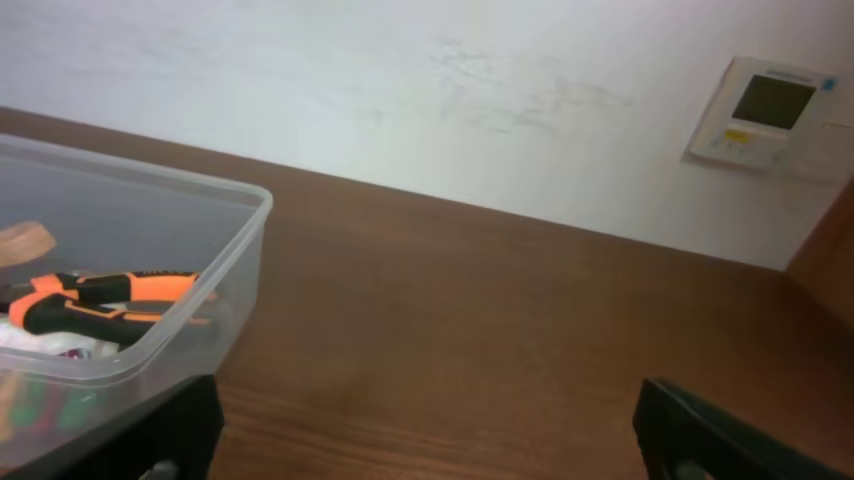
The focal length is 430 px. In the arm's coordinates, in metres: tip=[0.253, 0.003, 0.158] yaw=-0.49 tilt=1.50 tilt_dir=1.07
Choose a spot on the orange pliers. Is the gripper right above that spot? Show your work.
Orange pliers: pixel (55, 304)
Where the gripper would land: below the image
Gap right in the image ≈ -0.191 m
Gap up in the image ≈ 0.127 m
Image right, in the arm's axes = (cos(yaw), sin(yaw)) = (cos(-0.49), sin(-0.49)) = (0.882, -0.471)
Image up, in the arm's axes = (-sin(yaw), cos(yaw)) = (0.471, 0.882)
Move = gap right · image right + gap up · image up = -0.191 · (0.882, -0.471) + 0.127 · (0.471, 0.882) = (-0.109, 0.202) m
Goal = tip + move = (0.253, 0.003) + (-0.109, 0.202) = (0.144, 0.205) m
Distance to move = √((-0.109)² + 0.202²) = 0.230 m
Lined up (within 0.02 m)? 0.230 ≥ 0.02, so no
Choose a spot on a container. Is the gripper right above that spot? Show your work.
Container: pixel (135, 215)
Where the gripper would land: below the image
Gap right in the image ≈ -0.206 m
Gap up in the image ≈ 0.229 m
Image right, in the arm's axes = (cos(yaw), sin(yaw)) = (cos(-0.49), sin(-0.49)) = (0.882, -0.471)
Image up, in the arm's axes = (-sin(yaw), cos(yaw)) = (0.471, 0.882)
Move = gap right · image right + gap up · image up = -0.206 · (0.882, -0.471) + 0.229 · (0.471, 0.882) = (-0.074, 0.299) m
Goal = tip + move = (0.253, 0.003) + (-0.074, 0.299) = (0.179, 0.302) m
Distance to move = √((-0.074)² + 0.299²) = 0.308 m
Lined up (within 0.02 m)? 0.308 ≥ 0.02, so no
